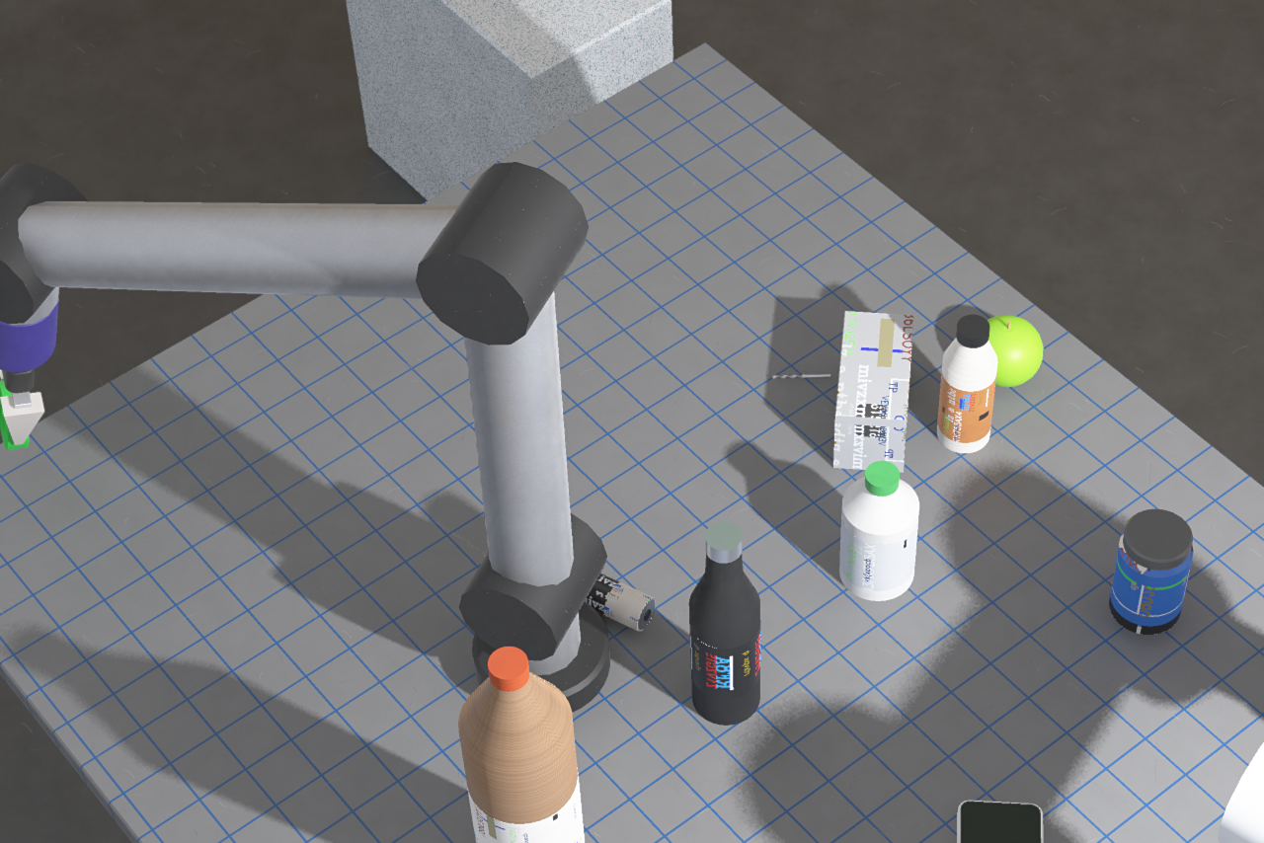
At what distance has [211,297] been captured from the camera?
12.314 feet

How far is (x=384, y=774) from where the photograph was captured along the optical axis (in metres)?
2.249

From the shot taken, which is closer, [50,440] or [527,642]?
[527,642]

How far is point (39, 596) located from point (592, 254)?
2.142 ft

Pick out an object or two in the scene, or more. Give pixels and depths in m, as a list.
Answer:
- battery (621,602): 2.319 m
- jar (1151,572): 2.242 m

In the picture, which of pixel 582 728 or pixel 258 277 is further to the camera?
pixel 582 728

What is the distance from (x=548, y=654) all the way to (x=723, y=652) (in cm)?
14.8

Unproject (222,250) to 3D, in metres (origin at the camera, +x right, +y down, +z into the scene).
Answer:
(-0.316, -0.132, 2.013)

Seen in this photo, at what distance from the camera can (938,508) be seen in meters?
2.413

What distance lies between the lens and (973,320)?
7.748ft

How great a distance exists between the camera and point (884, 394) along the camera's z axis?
2.403 meters

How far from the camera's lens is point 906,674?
2.296m

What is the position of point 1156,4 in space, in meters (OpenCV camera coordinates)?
(0.822, -0.654, 4.086)

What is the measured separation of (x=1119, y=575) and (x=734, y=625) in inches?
14.23

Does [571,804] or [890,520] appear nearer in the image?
[571,804]

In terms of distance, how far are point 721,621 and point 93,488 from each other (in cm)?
66.8

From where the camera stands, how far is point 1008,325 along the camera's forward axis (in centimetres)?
246.3

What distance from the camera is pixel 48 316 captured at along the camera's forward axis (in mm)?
2235
